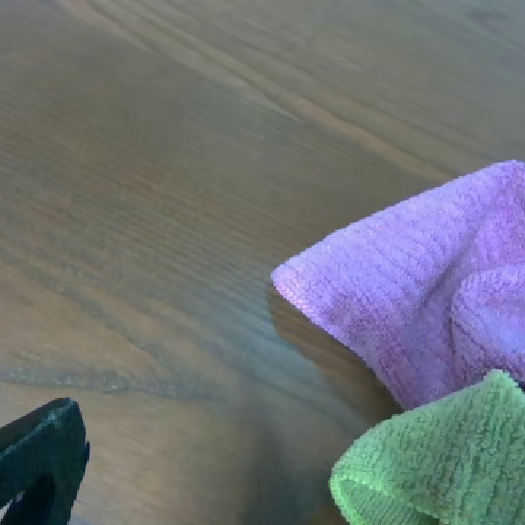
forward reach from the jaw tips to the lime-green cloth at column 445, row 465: 3.3 cm.
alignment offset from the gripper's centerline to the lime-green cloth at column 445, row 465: 4.2 cm to the right, 4.5 cm down.
